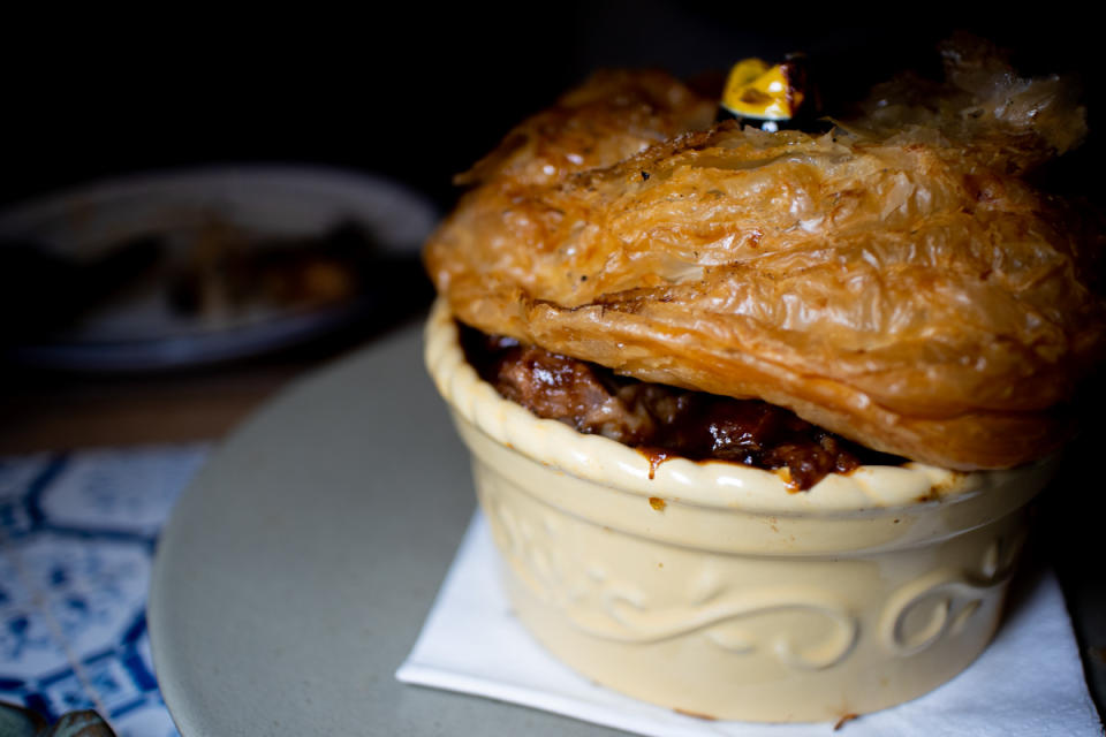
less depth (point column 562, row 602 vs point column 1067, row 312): Point column 1067, row 312
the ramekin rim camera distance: 28.0 cm
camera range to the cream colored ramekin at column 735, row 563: 29.2 cm
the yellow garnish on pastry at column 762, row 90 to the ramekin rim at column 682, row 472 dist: 8.2 cm
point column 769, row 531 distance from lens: 28.2 cm
